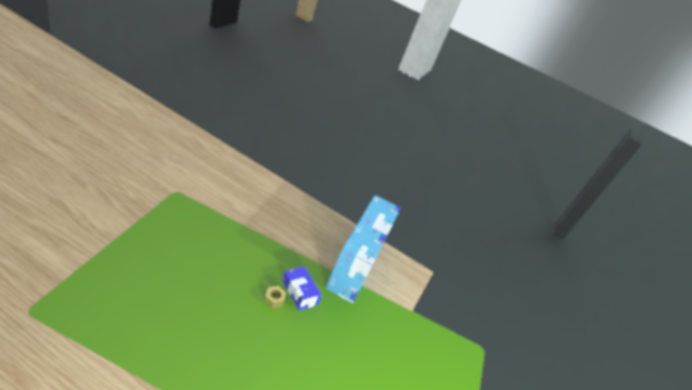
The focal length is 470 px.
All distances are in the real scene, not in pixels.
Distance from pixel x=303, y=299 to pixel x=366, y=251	13.7 centimetres
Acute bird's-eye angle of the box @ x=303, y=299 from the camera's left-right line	58 deg
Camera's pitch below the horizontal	38 deg
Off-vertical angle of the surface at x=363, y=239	90 deg
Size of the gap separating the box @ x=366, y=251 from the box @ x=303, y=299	3.1 centimetres
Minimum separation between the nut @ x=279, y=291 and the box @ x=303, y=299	1.3 centimetres
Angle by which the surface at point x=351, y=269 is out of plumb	0 deg
